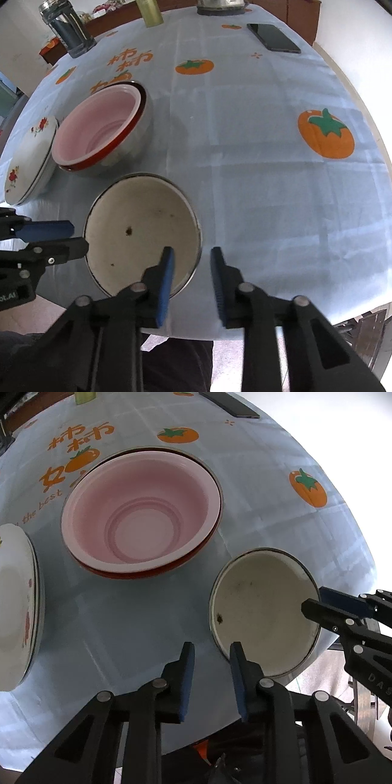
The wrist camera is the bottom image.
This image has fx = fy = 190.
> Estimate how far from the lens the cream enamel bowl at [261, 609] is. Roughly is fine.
18 centimetres
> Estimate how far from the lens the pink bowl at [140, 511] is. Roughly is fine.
16 centimetres
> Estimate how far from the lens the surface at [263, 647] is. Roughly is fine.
17 centimetres
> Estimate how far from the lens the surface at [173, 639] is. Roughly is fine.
17 centimetres
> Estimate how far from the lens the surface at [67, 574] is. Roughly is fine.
16 centimetres
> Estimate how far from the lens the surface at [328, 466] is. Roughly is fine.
29 centimetres
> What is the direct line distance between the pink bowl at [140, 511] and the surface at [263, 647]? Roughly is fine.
18 centimetres
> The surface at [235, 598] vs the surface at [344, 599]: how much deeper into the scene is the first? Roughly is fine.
6 centimetres
